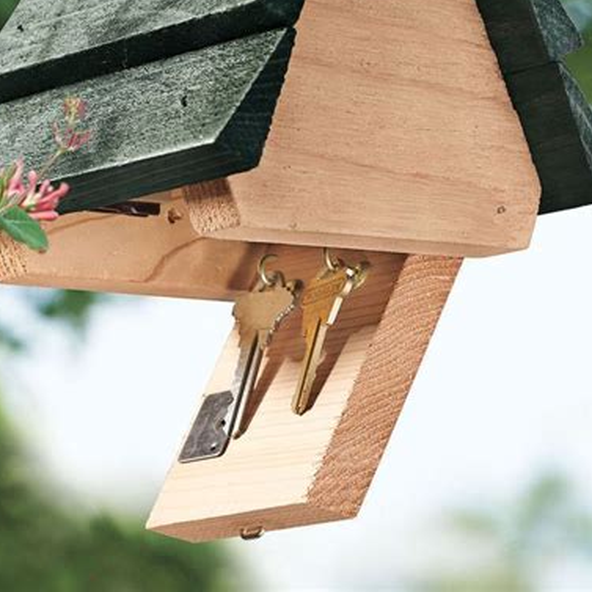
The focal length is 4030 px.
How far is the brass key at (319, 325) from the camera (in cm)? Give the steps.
Edge pixels: (364, 261), (296, 415)
Physical span ≈ 6.2 cm
Span in the image = √((364 - 296)² + (415 - 261)²) = 168 px
Distance from the camera = focal length × physical span / span in the image = 4030 × 6.2 / 168 = 148.7 cm
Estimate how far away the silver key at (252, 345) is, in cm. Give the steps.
Edge pixels: (272, 256), (179, 462)
Physical span ≈ 8.5 cm
Span in the image = √((272 - 179)² + (462 - 256)²) = 226 px
Distance from the camera = focal length × physical span / span in the image = 4030 × 8.5 / 226 = 151.6 cm
